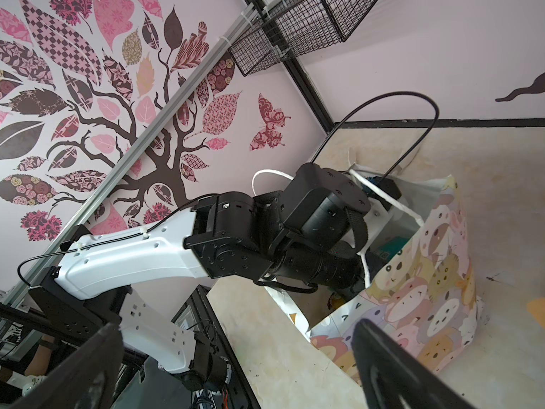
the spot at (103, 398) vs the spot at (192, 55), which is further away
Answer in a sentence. In this photo, of the spot at (103, 398) and the spot at (192, 55), the more distant one is the spot at (192, 55).
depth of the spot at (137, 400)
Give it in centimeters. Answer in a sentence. The camera depth at the spot at (137, 400) is 67.0 centimeters.
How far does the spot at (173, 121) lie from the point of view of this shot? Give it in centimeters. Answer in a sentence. As far as I can tell, the spot at (173, 121) is 65.5 centimeters from the camera.
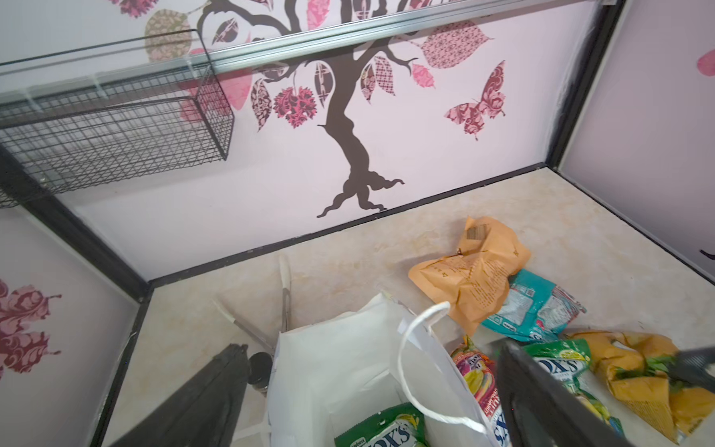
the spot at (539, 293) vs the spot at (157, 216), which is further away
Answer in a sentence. In this photo, of the spot at (539, 293) and the spot at (157, 216), the more distant one is the spot at (157, 216).
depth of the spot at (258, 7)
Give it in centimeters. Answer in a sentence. The camera depth at the spot at (258, 7) is 42.9 centimeters.
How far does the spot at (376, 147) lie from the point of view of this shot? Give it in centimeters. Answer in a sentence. As far as I can tell, the spot at (376, 147) is 65.9 centimeters from the camera.
